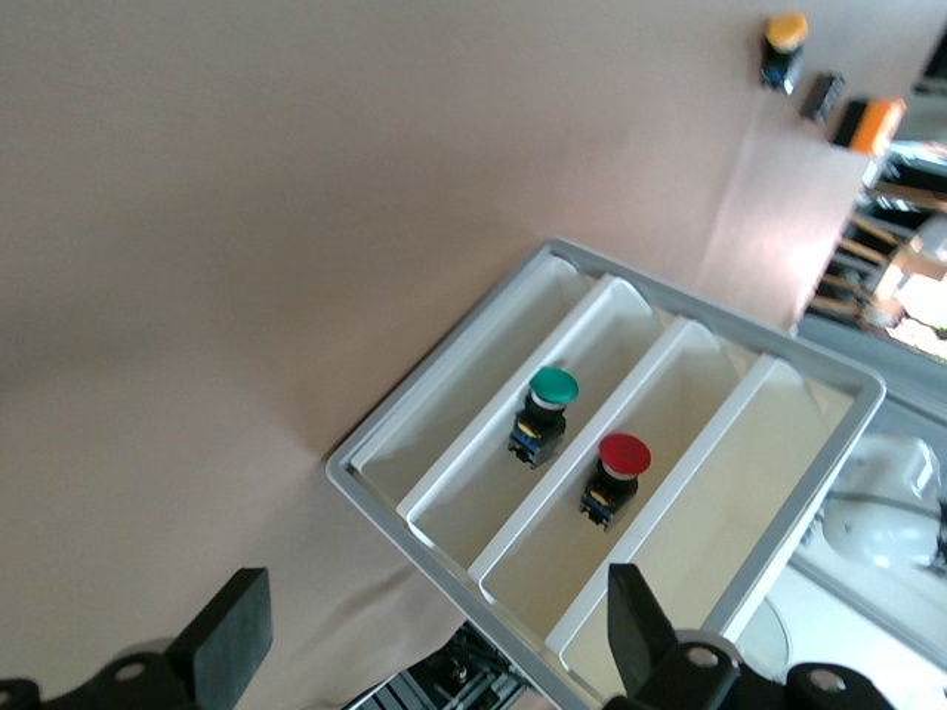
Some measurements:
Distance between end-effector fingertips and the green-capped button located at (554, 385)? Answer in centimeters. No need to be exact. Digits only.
29
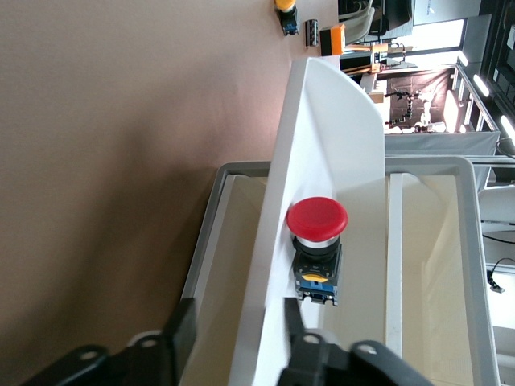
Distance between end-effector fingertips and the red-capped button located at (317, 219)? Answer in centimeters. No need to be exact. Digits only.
8
